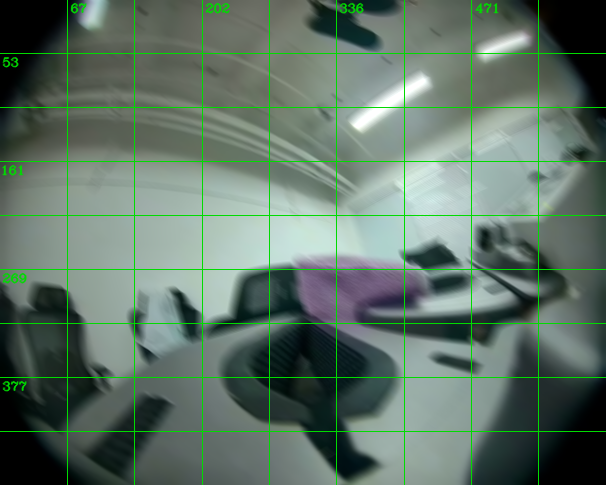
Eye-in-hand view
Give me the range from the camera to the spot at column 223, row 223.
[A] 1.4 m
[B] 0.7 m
A

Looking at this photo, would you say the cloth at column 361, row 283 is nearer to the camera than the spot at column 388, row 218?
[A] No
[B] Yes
B

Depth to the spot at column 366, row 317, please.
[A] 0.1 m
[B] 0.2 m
A

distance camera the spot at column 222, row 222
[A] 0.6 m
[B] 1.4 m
B

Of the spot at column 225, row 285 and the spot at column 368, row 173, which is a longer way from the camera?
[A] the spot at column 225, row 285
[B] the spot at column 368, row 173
B

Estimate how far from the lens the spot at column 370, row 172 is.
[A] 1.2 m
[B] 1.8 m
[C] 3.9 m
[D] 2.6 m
D

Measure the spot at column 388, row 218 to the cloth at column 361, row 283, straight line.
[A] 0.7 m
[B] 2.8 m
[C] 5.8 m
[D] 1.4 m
B

